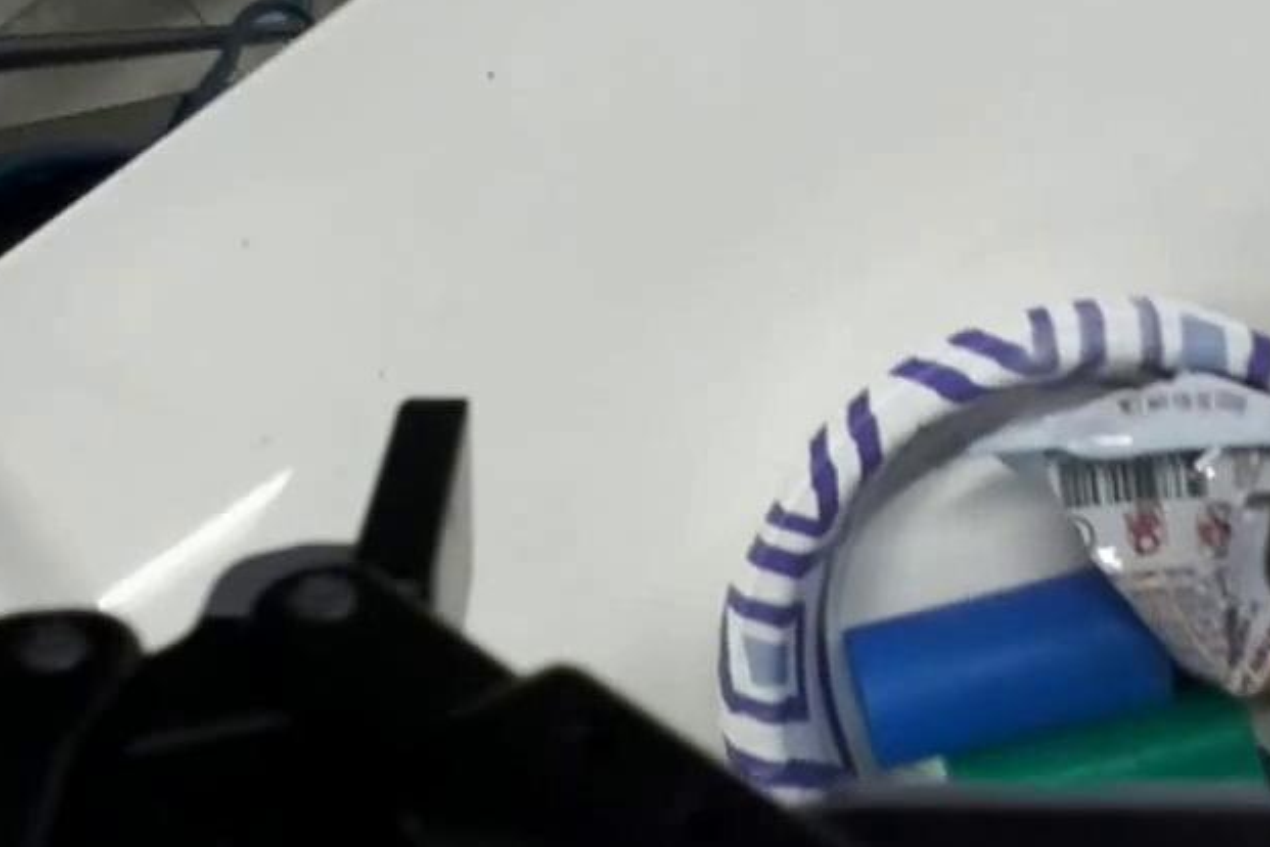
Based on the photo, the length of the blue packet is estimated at 2.4 in.
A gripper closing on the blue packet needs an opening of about 1.2 in.
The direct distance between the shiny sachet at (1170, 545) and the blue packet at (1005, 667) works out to 1.7 in.
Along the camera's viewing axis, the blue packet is 11.9 in out.
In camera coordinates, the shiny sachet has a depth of 11.2 in.
